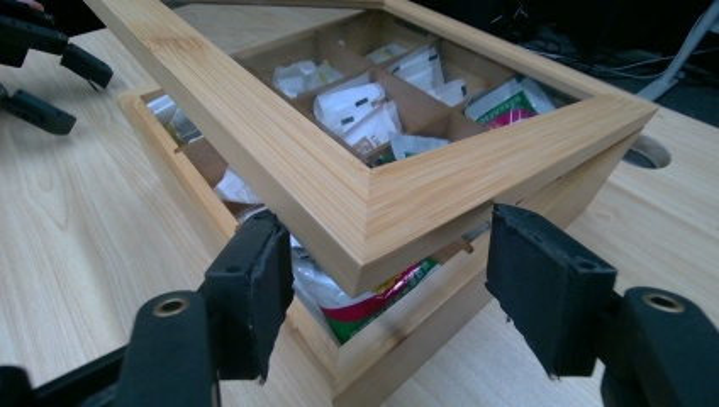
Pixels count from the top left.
Q: Tell me how far into the scene pixel (596,263) sits, measured from the camera. [millimeters]
A: about 67 mm
Q: Could you tell me how far apart pixel (519,44) and pixel (672,156) really are (millimeters)?
A: about 1778 mm
Q: I'd like to know how much farther pixel (672,156) is than pixel (56,341) from where the camera is. [millimeters]
A: about 107 mm
